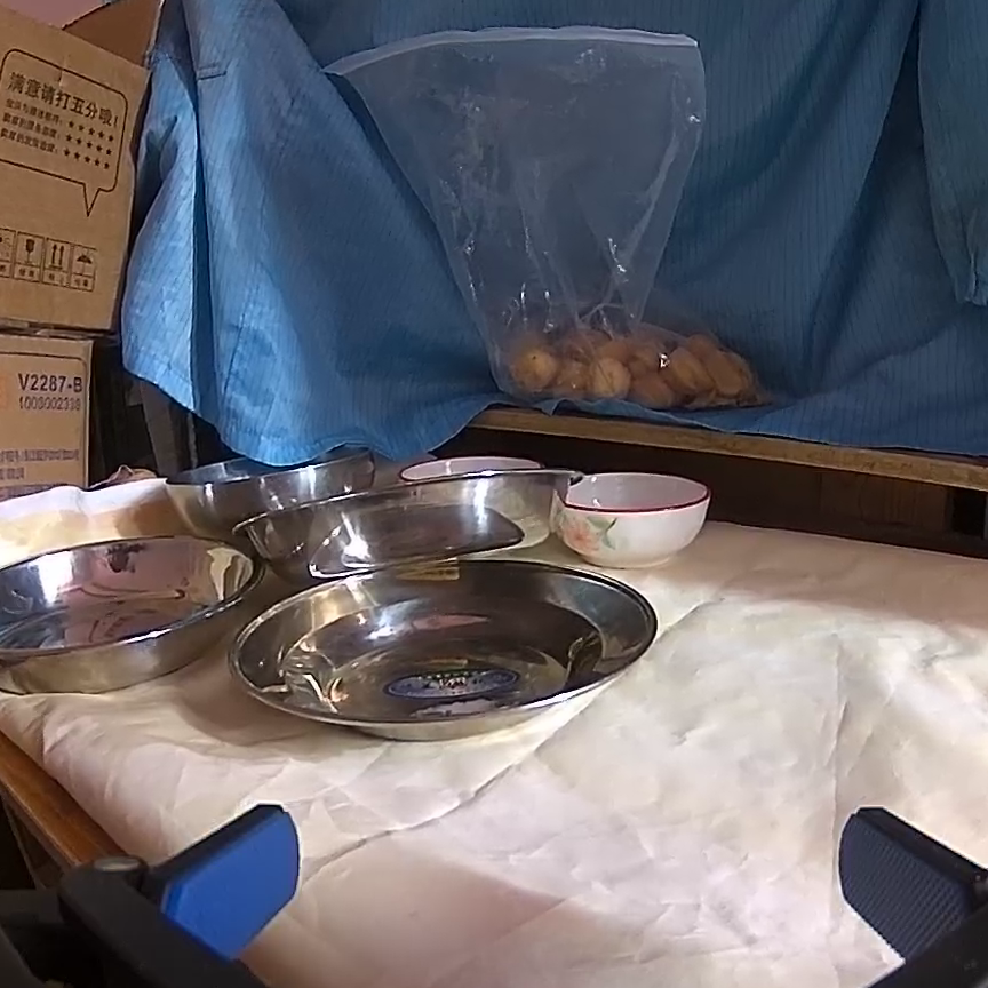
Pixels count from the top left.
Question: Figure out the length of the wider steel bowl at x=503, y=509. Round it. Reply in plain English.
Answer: In real life, the wider steel bowl at x=503, y=509 is about 13 cm long.

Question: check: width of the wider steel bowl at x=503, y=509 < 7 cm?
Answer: Yes

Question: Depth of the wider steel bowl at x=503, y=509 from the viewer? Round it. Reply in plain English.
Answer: The wider steel bowl at x=503, y=509 appears at a camera distance of 35 cm.

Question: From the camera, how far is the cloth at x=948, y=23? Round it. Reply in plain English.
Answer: The photo places the cloth at x=948, y=23 at a depth of 33 cm.

